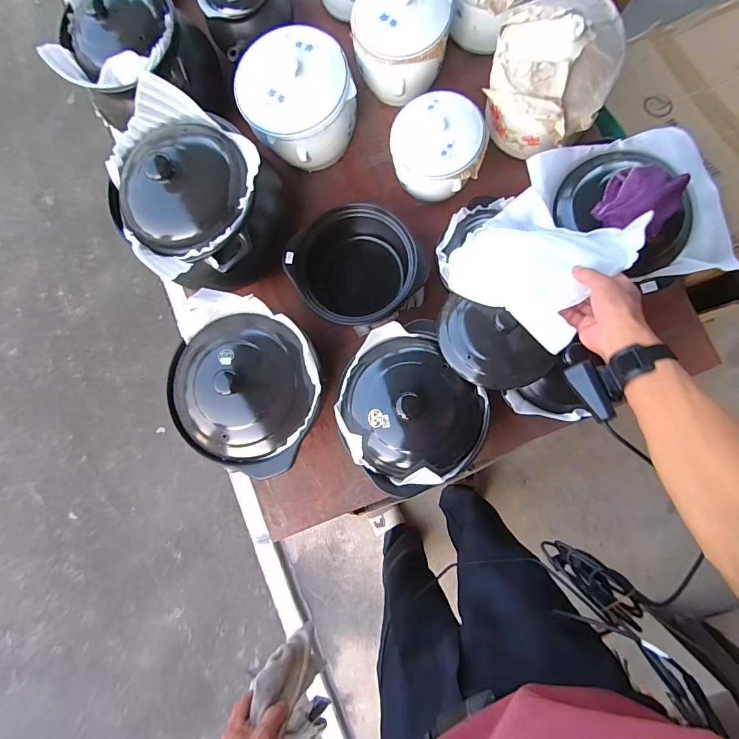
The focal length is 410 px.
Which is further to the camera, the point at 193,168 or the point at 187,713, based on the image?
the point at 187,713

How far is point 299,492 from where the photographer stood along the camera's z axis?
79.9 centimetres

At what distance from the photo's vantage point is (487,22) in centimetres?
74.9

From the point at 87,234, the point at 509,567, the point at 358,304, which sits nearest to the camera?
the point at 509,567

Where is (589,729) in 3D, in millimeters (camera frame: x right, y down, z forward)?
(139, 228, 257)

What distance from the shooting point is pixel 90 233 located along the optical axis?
1.545m

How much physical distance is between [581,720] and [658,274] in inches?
24.91

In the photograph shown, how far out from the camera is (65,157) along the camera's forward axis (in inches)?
60.41

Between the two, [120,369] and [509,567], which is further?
[120,369]

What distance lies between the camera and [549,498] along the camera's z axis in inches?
50.33

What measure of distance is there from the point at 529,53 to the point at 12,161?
1.800 m

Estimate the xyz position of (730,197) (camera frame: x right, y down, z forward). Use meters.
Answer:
(0.692, -0.329, 0.778)

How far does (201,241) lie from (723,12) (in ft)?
3.555

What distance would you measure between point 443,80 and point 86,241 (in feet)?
4.587

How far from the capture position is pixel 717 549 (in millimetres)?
320

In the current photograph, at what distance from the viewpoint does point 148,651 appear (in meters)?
1.319

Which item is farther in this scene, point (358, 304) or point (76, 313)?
point (76, 313)

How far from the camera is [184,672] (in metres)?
1.275

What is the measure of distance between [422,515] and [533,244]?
3.080ft

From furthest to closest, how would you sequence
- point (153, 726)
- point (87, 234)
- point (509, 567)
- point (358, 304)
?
1. point (87, 234)
2. point (153, 726)
3. point (358, 304)
4. point (509, 567)

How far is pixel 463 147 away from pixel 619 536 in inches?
45.49

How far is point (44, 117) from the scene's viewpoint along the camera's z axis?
5.001 ft

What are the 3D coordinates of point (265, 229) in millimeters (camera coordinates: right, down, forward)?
(-198, -267, 776)
